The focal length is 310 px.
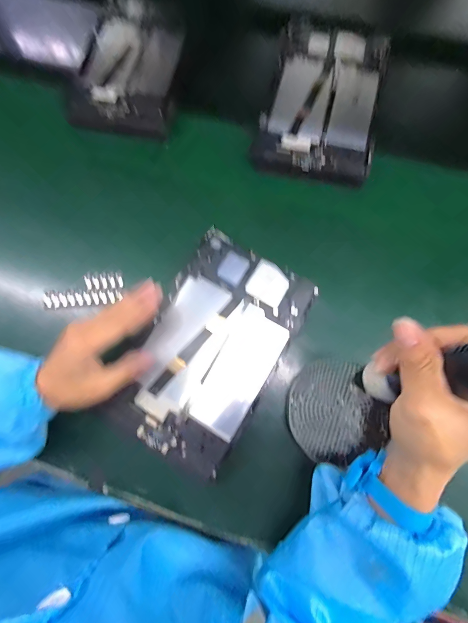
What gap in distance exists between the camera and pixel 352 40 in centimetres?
43.0

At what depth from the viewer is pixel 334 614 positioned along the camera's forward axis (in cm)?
24.1

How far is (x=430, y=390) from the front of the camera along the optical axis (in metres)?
0.182

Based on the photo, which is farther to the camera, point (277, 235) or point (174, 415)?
point (277, 235)

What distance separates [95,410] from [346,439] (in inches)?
11.69

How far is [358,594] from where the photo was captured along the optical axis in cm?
22.7

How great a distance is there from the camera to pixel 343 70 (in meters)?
0.423

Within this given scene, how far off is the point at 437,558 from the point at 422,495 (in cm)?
3.6

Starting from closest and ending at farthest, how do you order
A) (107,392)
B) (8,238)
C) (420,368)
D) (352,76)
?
(420,368), (107,392), (352,76), (8,238)

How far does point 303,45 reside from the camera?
0.430m

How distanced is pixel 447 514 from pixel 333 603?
0.371 feet

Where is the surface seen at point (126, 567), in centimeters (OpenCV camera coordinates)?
(-8.3, 19.7, 23.4)

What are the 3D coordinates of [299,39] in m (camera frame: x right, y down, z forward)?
(0.093, -0.383, 0.431)

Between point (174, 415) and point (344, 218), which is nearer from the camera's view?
point (174, 415)

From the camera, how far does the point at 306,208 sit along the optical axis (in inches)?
18.84

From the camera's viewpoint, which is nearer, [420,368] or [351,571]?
[420,368]

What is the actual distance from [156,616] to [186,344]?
0.729ft

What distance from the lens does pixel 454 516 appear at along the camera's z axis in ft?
0.768

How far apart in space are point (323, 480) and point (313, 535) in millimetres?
44

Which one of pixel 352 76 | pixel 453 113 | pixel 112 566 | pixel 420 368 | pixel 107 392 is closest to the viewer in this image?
pixel 420 368

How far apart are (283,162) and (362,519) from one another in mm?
391

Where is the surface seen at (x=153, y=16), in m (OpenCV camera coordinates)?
(-0.127, -0.465, 0.481)

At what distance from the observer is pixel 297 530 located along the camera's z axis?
27.5 centimetres
